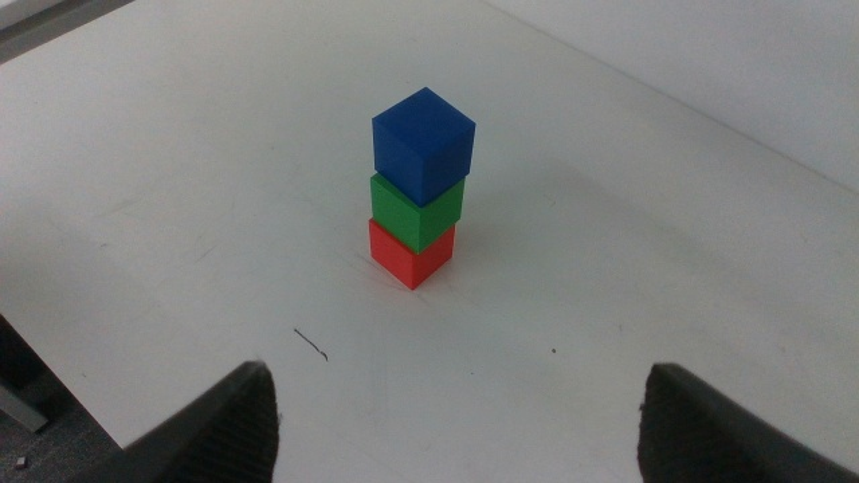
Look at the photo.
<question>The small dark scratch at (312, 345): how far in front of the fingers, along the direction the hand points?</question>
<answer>Approximately 31.5 centimeters.</answer>
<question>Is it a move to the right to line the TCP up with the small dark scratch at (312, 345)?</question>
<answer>No.</answer>
